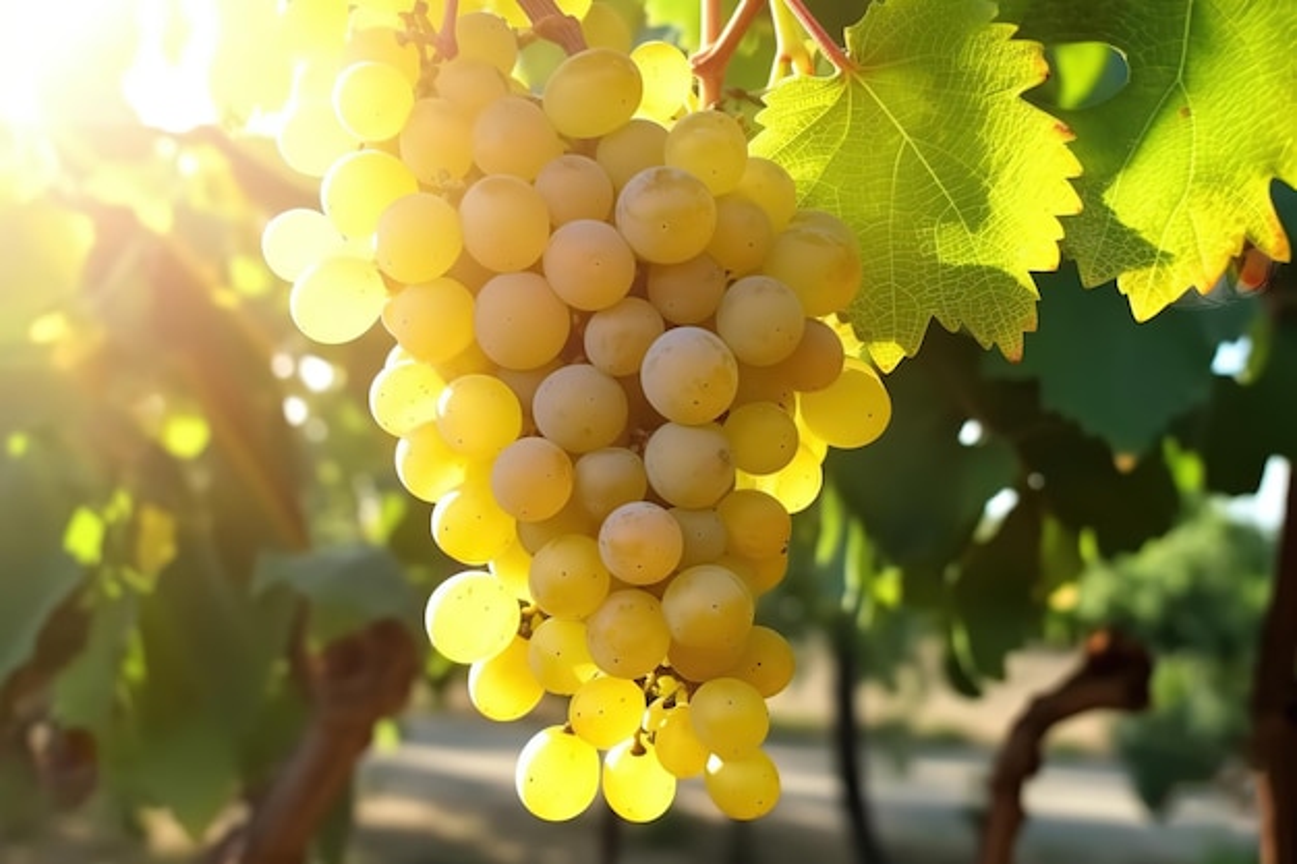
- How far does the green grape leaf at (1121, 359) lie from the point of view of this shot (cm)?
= 65
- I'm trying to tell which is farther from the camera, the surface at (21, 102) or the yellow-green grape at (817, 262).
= surface at (21, 102)
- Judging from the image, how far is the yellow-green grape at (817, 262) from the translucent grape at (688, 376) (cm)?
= 4
